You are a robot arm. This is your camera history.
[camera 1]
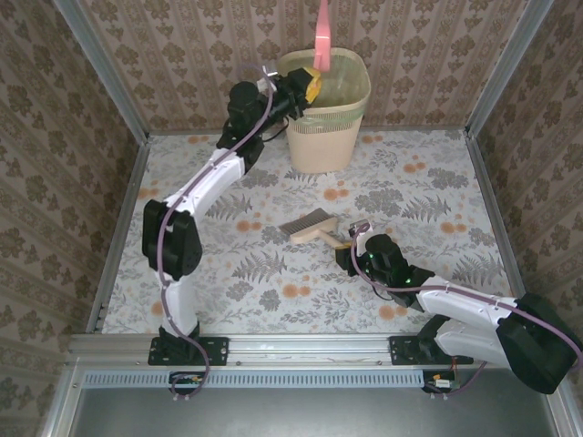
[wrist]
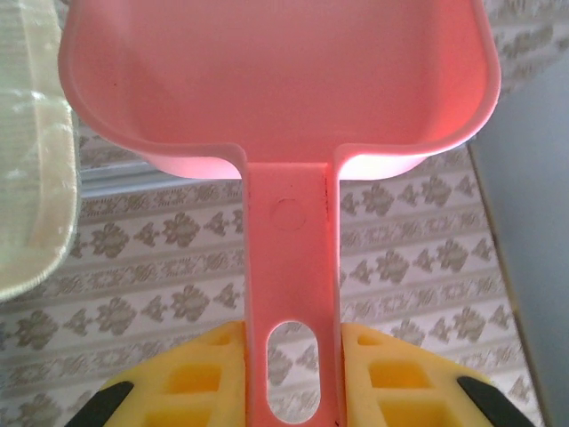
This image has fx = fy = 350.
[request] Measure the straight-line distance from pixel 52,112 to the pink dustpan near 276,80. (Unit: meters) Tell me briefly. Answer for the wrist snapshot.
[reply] They're about 0.179 m apart.
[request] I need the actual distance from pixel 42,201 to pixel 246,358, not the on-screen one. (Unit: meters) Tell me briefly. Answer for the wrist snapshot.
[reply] 0.204 m
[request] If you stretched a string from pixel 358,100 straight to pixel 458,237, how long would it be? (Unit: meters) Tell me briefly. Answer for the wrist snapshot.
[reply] Estimated: 0.687 m.
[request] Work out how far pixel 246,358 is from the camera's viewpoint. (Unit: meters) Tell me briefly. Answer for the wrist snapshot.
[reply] Depth: 0.077 m.
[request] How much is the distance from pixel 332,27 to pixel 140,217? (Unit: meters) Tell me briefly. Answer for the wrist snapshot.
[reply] About 0.619 m.
